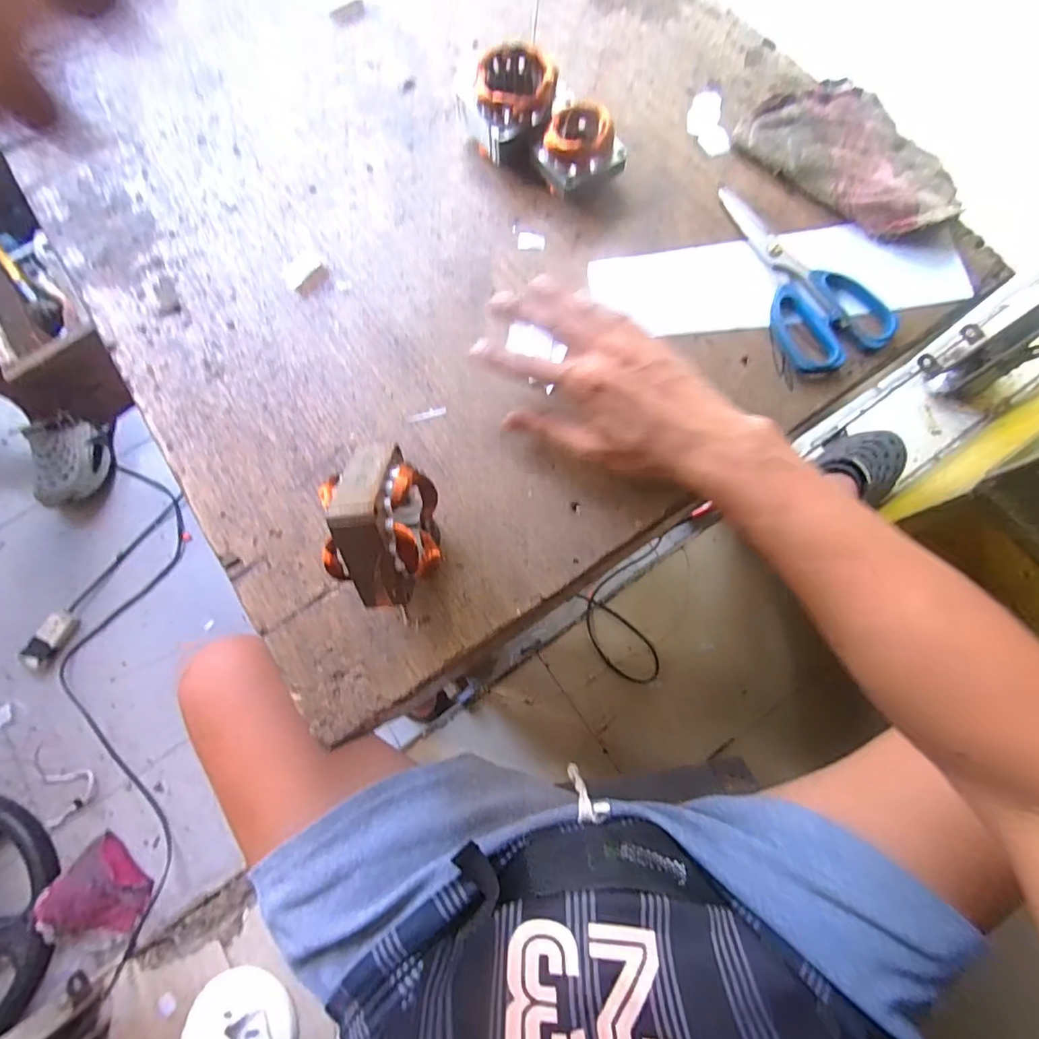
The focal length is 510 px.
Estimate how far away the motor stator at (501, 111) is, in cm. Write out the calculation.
Opposite edges: (507, 42), (507, 166)
Physical span ≈ 10.3 cm
Span in the image = 166 − 42 = 124 px
Depth = focal length × physical span / span in the image = 510 × 10.3 / 124 = 42.4 cm
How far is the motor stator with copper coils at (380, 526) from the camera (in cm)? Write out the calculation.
Opposite edges: (380, 443), (380, 607)
Physical span ≈ 10.0 cm
Span in the image = 607 − 443 = 164 px
Depth = focal length × physical span / span in the image = 510 × 10.0 / 164 = 31.1 cm
